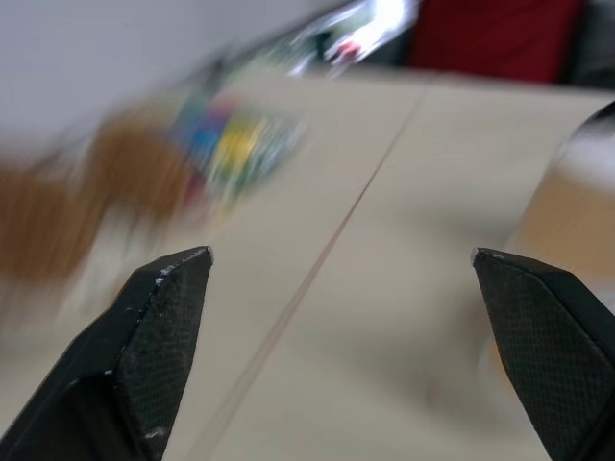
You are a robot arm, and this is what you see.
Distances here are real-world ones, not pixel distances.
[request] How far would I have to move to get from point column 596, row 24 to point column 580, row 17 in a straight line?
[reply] Roughly 0.038 m.
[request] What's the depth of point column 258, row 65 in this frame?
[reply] The camera is 0.851 m from point column 258, row 65.
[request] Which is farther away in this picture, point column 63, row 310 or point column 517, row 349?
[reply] That would be point column 63, row 310.
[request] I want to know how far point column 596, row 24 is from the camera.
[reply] Close to 0.826 m.
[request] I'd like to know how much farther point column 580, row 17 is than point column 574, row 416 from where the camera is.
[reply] That's about 0.761 m.
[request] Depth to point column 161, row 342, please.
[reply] That's 0.069 m.
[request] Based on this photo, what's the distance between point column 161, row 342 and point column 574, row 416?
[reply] About 0.073 m apart.
